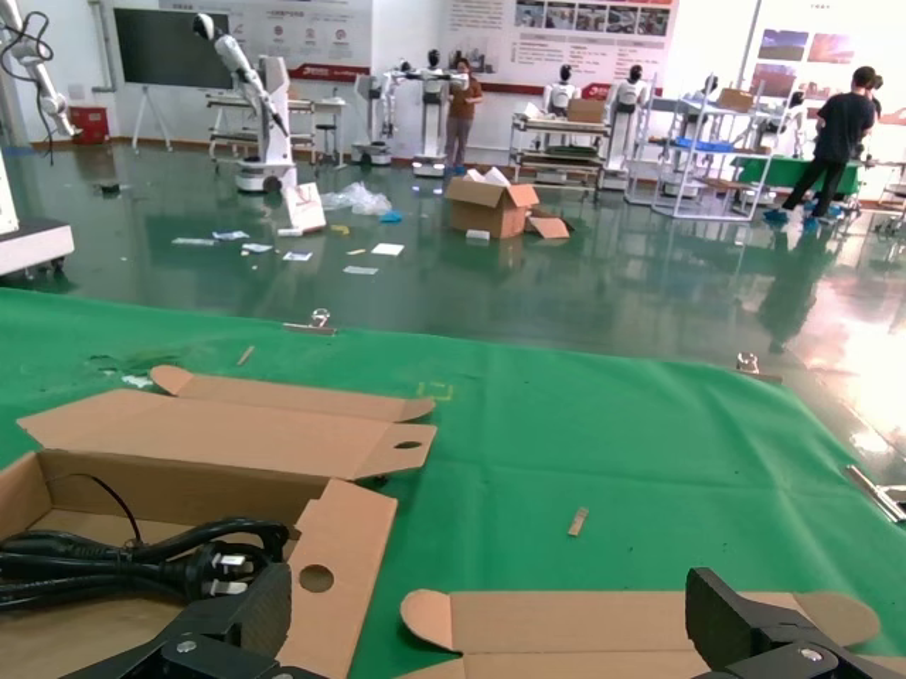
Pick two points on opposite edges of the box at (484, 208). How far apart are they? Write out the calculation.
Physical span ≈ 56.4 cm
Endpoints: (450, 205), (525, 212)
Apparent span = √((525 − 450)² + (212 − 205)²) = 75 px
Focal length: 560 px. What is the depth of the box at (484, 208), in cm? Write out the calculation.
Depth = focal length × physical span ÷ apparent span = 560 × 56.4 ÷ 75 = 421.1 cm
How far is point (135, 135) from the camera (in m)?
5.717
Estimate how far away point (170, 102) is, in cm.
559.1
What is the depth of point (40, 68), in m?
3.260
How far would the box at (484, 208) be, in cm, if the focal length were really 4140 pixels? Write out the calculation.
Depth = focal length × physical span ÷ apparent span = 4140 × 56.4 ÷ 75 = 3113.3 cm
